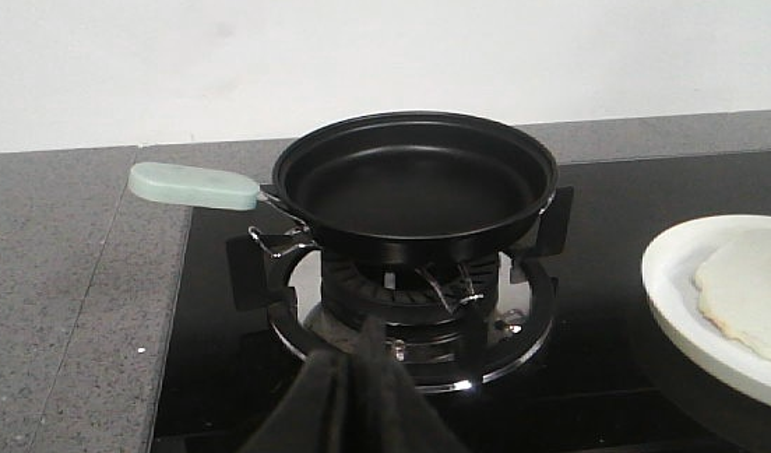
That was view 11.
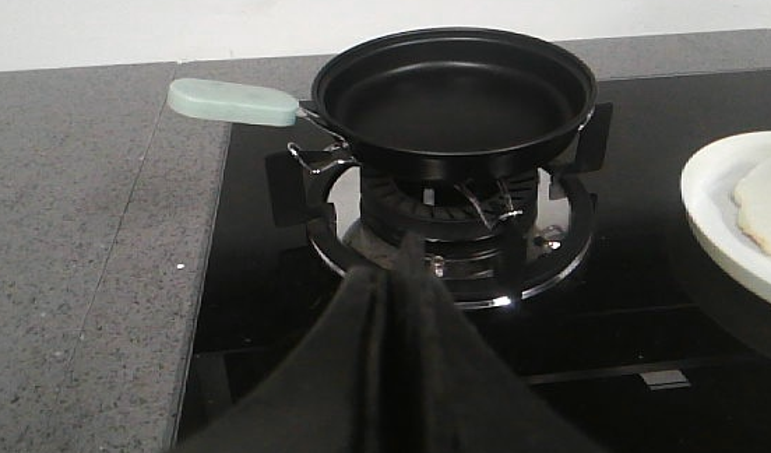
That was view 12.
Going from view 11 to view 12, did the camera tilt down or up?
down

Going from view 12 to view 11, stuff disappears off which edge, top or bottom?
bottom

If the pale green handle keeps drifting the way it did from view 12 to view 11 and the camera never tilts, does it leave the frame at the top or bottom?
bottom

